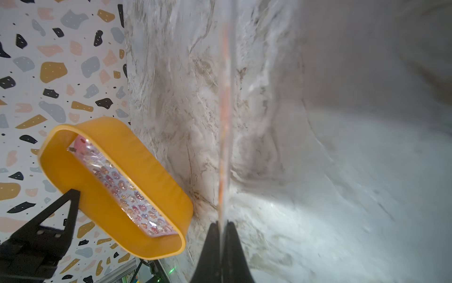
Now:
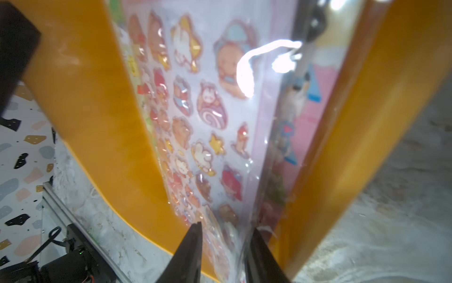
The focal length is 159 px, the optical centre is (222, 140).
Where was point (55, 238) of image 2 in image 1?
[142, 259]
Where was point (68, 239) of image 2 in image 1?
[150, 262]
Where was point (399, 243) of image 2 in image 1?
out of view
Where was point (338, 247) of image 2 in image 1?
out of view
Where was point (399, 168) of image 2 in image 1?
out of view
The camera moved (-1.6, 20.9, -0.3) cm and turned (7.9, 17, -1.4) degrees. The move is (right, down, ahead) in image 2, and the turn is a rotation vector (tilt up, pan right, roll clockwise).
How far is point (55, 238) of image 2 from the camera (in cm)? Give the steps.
In image 1: (142, 259)
Lens distortion: small, but non-square pixels can throw off triangulation
Depth ≈ 37.5 cm
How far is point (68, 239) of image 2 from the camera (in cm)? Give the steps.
In image 1: (150, 262)
Lens distortion: small, but non-square pixels can throw off triangulation
Depth ≈ 37.2 cm
